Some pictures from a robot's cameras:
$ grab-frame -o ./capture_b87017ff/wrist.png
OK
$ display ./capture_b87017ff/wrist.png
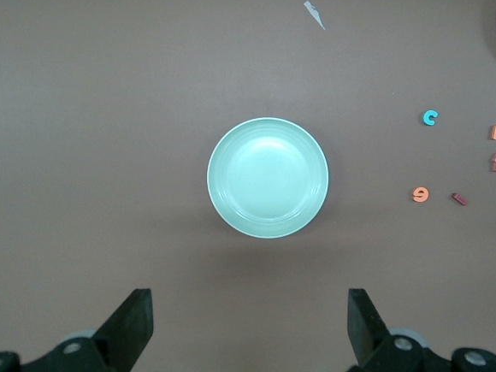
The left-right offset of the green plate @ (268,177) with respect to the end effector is 0.3 centimetres to the right.
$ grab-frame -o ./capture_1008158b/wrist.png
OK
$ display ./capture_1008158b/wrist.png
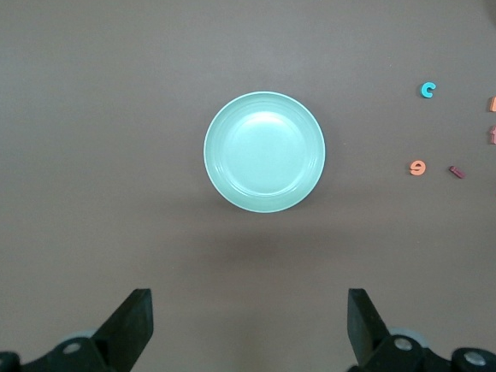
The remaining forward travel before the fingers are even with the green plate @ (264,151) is 39.9 centimetres.
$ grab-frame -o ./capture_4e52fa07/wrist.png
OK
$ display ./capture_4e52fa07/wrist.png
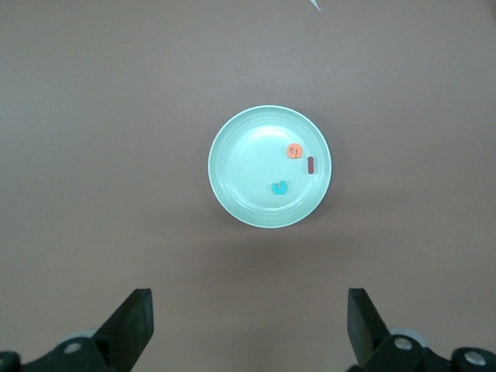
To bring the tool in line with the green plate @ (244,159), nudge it left.
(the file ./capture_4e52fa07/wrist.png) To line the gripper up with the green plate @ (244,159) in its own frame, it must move 4.7 centimetres up.
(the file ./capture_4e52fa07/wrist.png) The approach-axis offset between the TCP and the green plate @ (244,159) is 38.9 centimetres.
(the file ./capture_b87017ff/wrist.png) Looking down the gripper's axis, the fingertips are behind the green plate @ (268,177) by 39.6 centimetres.
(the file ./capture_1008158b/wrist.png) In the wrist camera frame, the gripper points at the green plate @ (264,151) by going up.
